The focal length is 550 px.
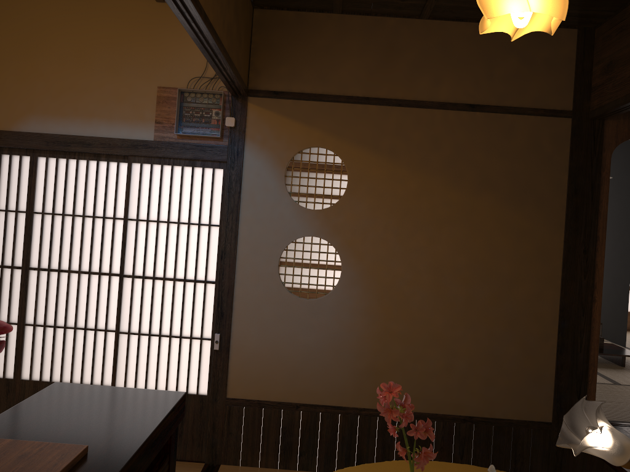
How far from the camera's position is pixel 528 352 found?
141 inches

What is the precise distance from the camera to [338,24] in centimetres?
362

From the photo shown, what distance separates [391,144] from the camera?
361 centimetres

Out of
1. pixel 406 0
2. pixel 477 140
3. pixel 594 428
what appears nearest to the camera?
pixel 594 428

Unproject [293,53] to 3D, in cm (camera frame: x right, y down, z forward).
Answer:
(-15, -111, 363)

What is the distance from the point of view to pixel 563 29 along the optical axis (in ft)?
11.8

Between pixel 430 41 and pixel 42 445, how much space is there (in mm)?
3175

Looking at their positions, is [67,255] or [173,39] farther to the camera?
[67,255]

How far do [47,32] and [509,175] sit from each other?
3.23 m

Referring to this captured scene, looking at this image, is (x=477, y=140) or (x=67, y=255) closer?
(x=477, y=140)

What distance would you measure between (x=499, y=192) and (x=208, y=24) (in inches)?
85.8

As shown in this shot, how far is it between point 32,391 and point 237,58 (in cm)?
260

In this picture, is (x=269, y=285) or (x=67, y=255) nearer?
(x=269, y=285)

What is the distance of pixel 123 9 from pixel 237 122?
1.08 metres

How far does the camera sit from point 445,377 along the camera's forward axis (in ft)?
11.8

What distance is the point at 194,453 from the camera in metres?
3.62

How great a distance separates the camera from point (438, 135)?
11.8 feet

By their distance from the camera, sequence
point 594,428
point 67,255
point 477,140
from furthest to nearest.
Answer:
point 67,255 > point 477,140 > point 594,428

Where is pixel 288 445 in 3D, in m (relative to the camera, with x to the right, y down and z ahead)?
(-0.17, 1.49, 3.59)

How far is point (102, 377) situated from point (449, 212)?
257 centimetres

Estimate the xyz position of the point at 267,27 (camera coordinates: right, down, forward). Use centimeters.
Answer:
(-31, -128, 363)

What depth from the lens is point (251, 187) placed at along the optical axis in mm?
3619

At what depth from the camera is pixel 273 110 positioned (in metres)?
3.62
